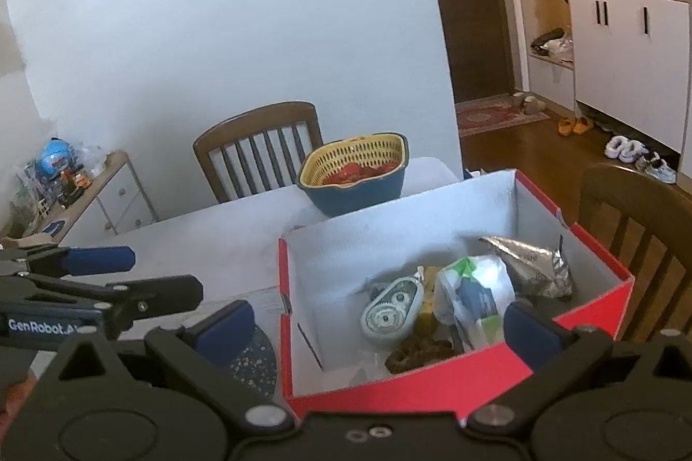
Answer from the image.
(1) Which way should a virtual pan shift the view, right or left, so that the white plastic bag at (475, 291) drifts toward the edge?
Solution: left
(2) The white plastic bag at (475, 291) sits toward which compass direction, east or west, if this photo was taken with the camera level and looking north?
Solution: east
